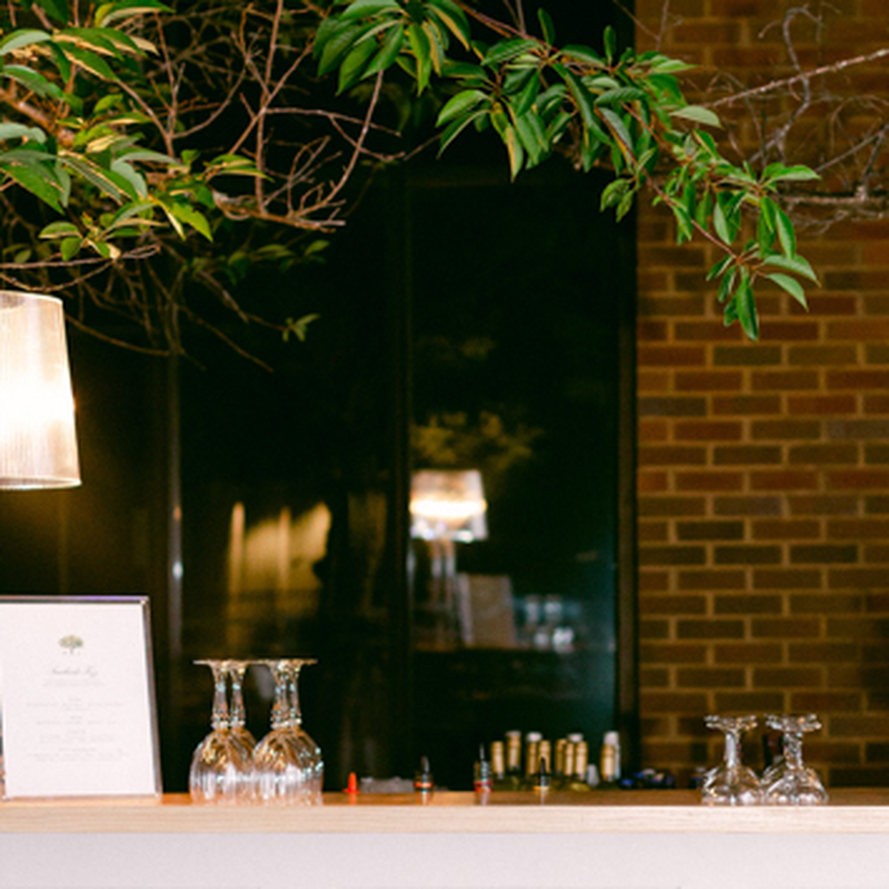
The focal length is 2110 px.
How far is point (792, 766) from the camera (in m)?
3.71
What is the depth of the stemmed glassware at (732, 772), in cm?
370.7
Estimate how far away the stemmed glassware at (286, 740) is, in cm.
374.2
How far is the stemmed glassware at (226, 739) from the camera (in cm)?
376.4
